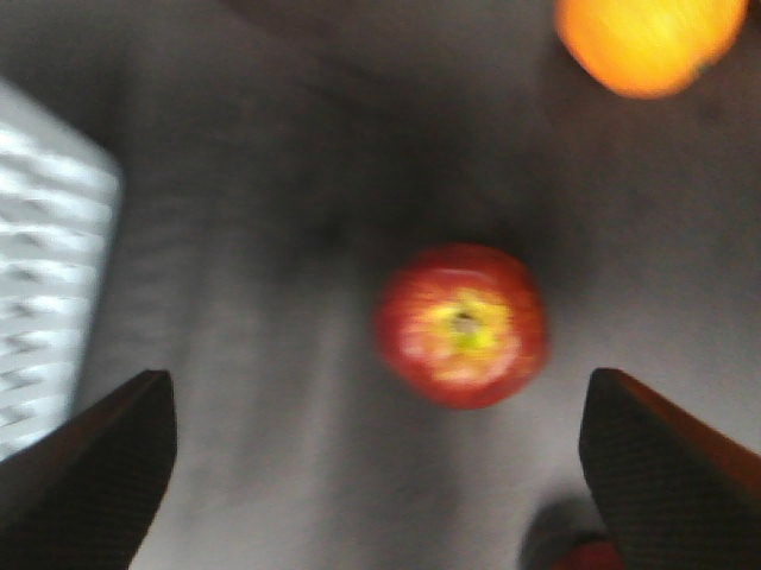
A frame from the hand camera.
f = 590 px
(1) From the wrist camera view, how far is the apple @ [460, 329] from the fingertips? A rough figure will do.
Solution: Estimated at 0.10 m.
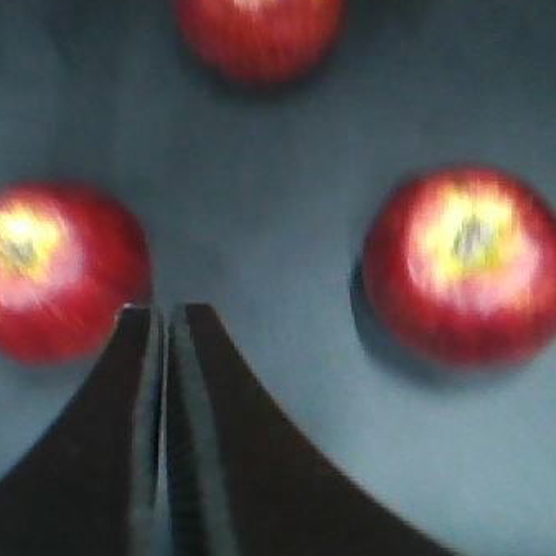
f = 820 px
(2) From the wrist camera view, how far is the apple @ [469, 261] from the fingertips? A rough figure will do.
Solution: Estimated at 0.18 m.
